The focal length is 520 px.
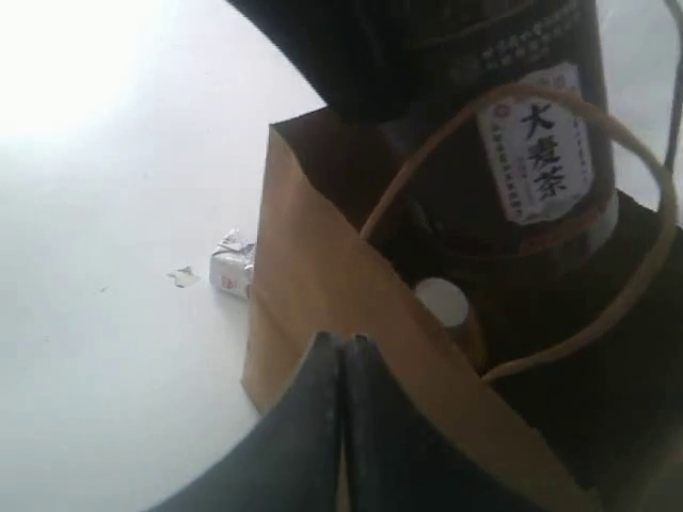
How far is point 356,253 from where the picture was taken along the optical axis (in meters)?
0.207

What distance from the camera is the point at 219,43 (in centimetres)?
78.7

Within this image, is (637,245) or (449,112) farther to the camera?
(637,245)

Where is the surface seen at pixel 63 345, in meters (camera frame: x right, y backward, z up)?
(-0.227, -0.436, -0.092)

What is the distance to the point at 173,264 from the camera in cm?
50.8

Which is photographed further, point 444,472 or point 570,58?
point 570,58

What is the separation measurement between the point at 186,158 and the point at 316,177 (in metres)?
0.383

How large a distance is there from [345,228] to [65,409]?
1.035 feet

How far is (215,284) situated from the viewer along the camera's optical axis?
490mm

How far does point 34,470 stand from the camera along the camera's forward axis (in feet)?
1.215

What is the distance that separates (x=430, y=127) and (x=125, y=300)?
0.398 m

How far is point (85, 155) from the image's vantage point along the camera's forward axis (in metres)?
0.584

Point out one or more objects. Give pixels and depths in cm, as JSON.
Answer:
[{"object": "white-capped bottle", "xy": [440, 302], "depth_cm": 33.3}]

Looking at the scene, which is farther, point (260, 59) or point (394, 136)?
point (260, 59)

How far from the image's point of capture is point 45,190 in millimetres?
540

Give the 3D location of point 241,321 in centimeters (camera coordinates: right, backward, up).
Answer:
(-9.0, -47.9, -8.1)

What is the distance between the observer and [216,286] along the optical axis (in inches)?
19.37

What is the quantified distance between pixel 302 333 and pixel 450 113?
173mm
